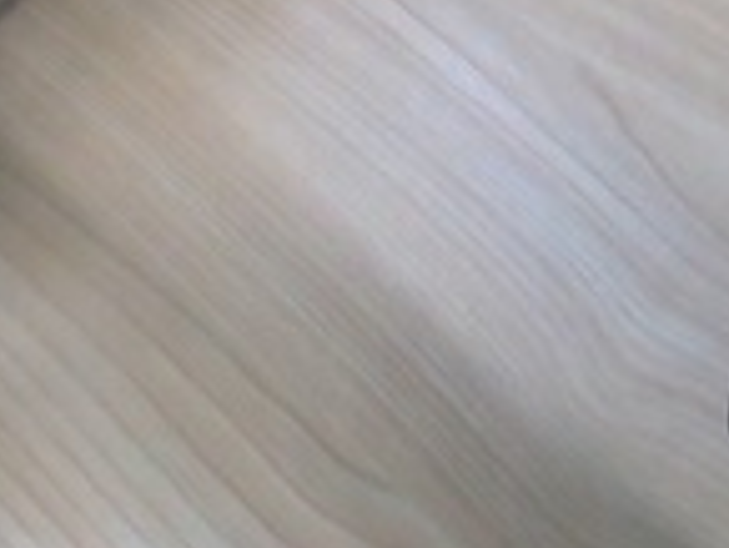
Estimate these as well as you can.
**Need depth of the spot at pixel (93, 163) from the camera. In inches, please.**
9.9 in.

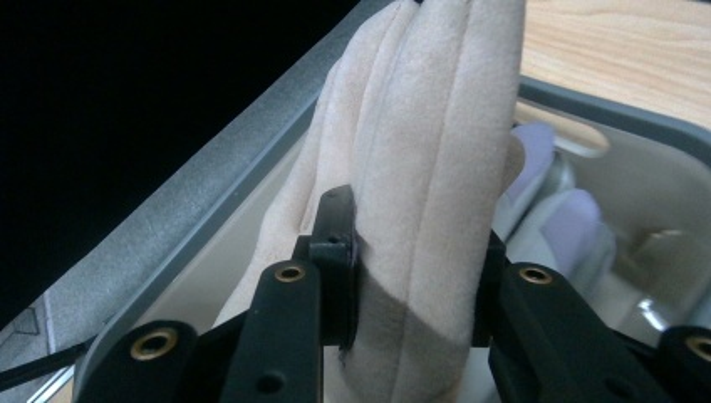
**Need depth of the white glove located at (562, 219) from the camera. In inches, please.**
5.6 in.

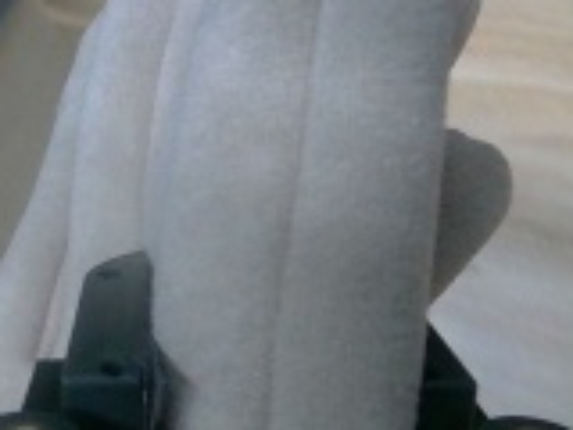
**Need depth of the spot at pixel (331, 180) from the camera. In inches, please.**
2.9 in.

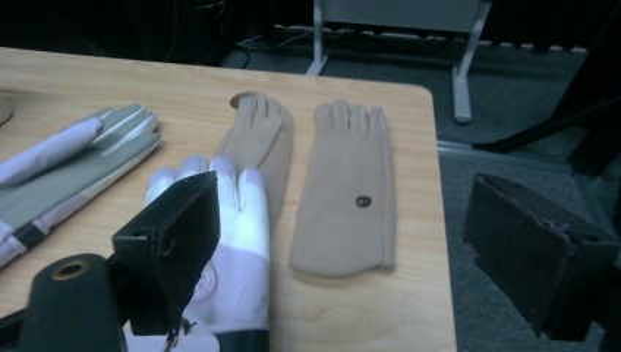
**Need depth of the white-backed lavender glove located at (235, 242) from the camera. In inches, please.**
9.3 in.

